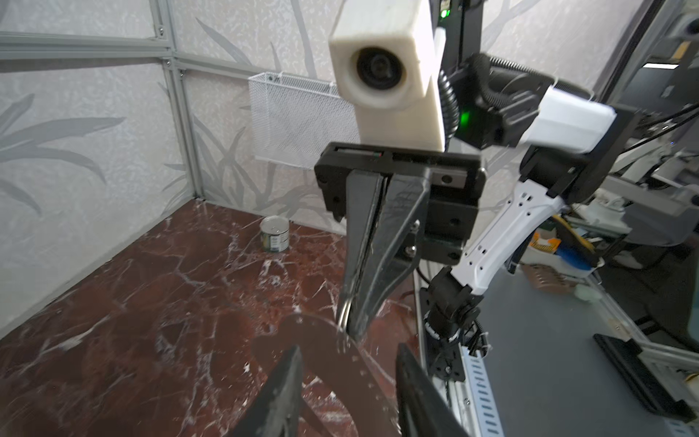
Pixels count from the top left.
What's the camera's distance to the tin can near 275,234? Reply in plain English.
Relative to the camera, the tin can near 275,234 sits at a depth of 62.1 cm.
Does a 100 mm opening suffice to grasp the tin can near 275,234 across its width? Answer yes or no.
Yes.
